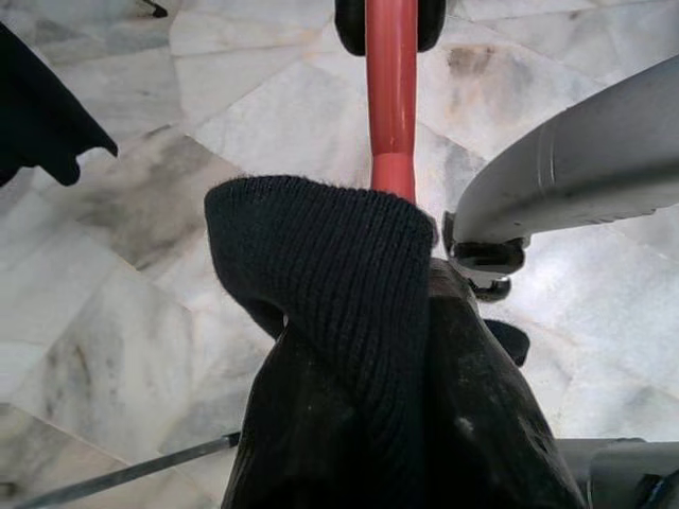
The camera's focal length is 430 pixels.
Input: How far away does point <648, 403> sit from the point where this was shot, in millimetres? Roughly is fine.
Output: 782
Input: distance from point <248, 168> to point <264, 253>, in millimetres? Roughly is fine.
Output: 948
Input: How much deeper does point <127, 246> sit in the image than point <282, 301>, in millimetres? Roughly is fine.
Output: 875
Input: camera distance: point <13, 421> less than point <264, 253>? Yes or no?
Output: No
Input: Camera distance of point <511, 21>, in millimetres? Roughly is fine.
Output: 1041
Input: what is distance of point <248, 168> to the camera
(in millimetres) Roughly is fine.
Output: 970
